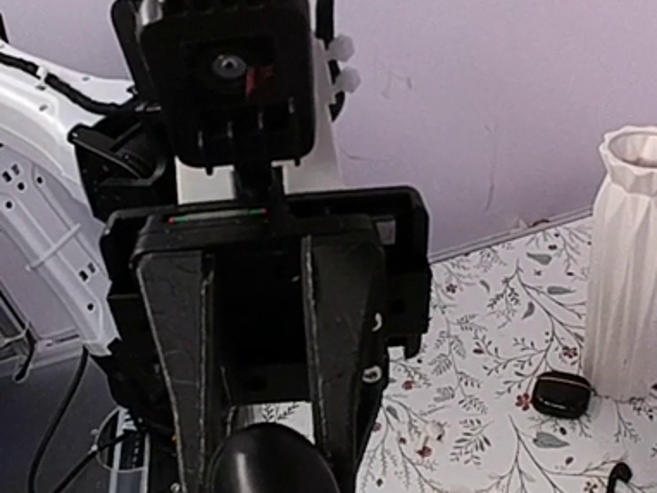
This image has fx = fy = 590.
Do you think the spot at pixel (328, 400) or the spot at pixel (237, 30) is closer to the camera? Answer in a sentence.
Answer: The spot at pixel (237, 30) is in front.
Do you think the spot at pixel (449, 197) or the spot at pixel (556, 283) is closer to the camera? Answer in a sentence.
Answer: The spot at pixel (556, 283) is in front.
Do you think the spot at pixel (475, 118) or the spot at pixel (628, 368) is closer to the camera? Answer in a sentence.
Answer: The spot at pixel (628, 368) is in front.
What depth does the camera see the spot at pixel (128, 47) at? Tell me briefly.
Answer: Close to 9.1 inches.
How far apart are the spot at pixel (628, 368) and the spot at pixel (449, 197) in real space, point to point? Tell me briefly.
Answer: 13.7 inches
